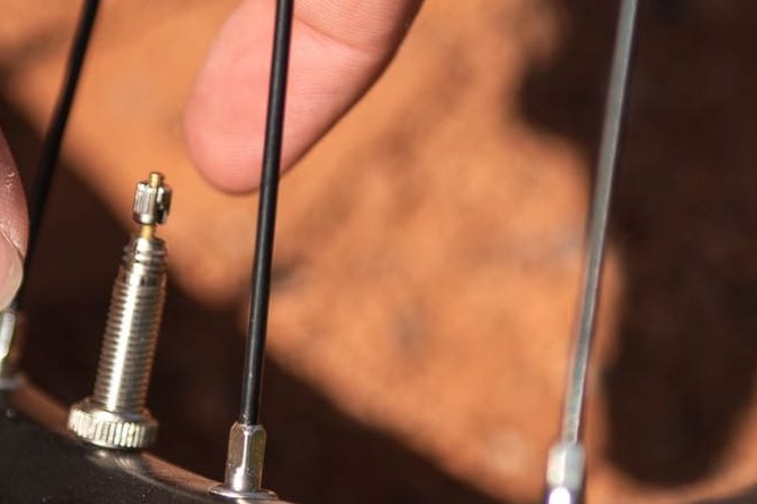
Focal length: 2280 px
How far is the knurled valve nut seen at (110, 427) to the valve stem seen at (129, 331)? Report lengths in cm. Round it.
1 centimetre
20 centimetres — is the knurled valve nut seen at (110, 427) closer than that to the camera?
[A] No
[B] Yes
[A]
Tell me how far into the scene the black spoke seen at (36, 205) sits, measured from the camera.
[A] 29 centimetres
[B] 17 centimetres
[A]
